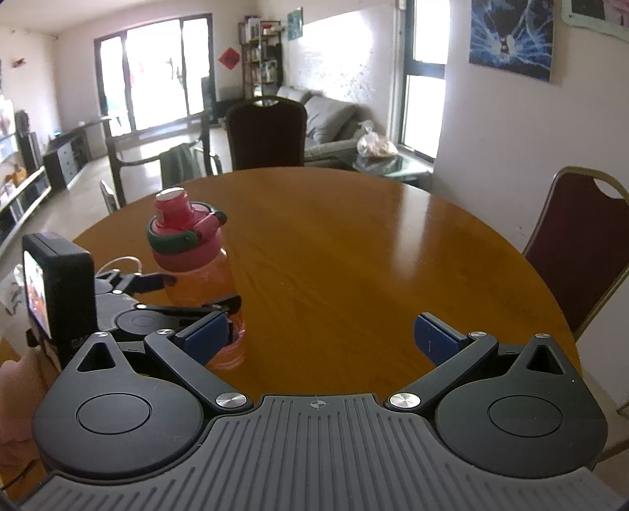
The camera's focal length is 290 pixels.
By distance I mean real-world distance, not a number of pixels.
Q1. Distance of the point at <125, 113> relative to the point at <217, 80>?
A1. 1.60 meters

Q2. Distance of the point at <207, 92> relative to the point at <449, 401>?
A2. 5.01 meters

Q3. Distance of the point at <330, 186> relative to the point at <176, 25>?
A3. 4.74 meters

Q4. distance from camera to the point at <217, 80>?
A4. 3.91 meters

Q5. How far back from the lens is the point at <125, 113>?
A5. 3.59 meters

